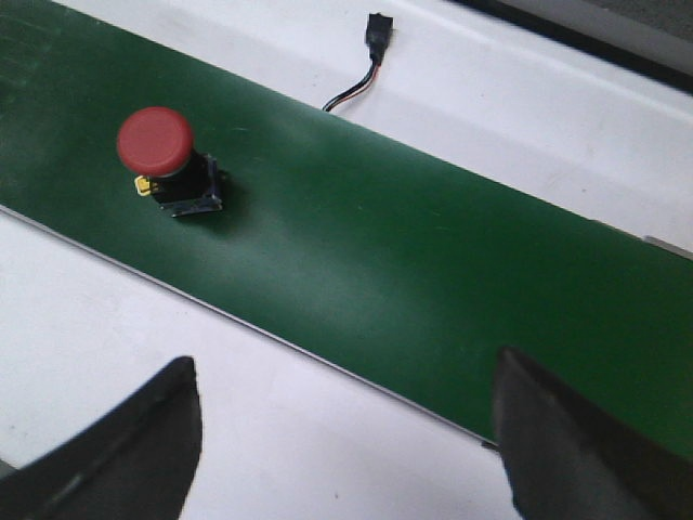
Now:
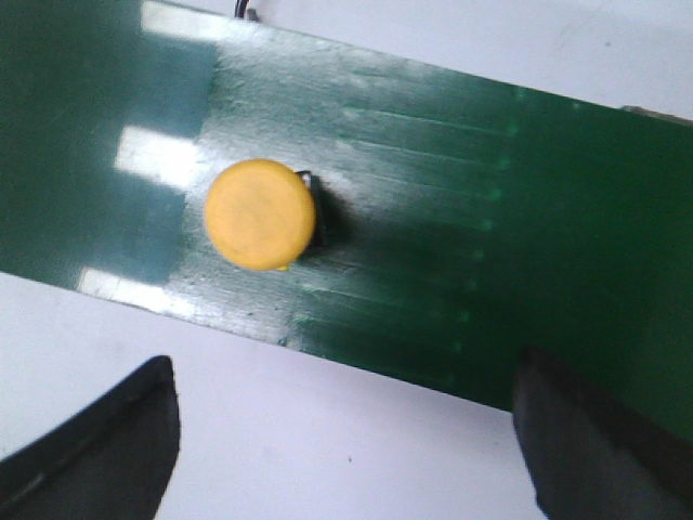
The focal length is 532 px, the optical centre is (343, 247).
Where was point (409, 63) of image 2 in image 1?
[444, 165]
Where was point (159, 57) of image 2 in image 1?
[265, 129]
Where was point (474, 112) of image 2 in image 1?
[482, 203]
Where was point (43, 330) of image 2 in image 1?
[97, 331]
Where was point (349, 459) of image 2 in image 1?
[335, 495]
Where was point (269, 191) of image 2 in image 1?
moved
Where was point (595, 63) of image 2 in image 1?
[573, 201]
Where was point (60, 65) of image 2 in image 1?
[193, 122]
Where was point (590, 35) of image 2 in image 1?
[571, 182]
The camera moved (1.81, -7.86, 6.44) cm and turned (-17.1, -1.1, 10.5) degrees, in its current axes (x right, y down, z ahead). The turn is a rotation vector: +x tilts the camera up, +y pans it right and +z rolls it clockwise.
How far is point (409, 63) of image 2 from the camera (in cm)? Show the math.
In image 1: (444, 165)
Lens distortion: small
Corrected for the turn = (444, 165) rotated by (17.1, 1.1, -10.5) degrees = (432, -32)
Shift in y = -32 − 63 = -95 px
Pixels from centre = -32 − 247 = -279 px
Depth = (focal length × move down − pixels from centre × move ahead) / shift = (532 × (-7.86) − (-279) × 6.44) / (-95) = (-4181.52 − (-1796.76)) / (-95) = -2384.76 / (-95) = 25.1 cm
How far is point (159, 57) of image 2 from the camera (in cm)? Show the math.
In image 1: (265, 129)
Lens distortion: small
Corrected for the turn = (265, 129) rotated by (17.1, 1.1, -10.5) degrees = (229, -35)
Shift in y = -35 − 57 = -92 px
Pixels from centre = -35 − 247 = -282 px
Depth = (focal length × move down − pixels from centre × move ahead) / shift = (532 × (-7.86) − (-282) × 6.44) / (-92) = (-4181.52 − (-1816.08)) / (-92) = -2365.44 / (-92) = 25.7 cm
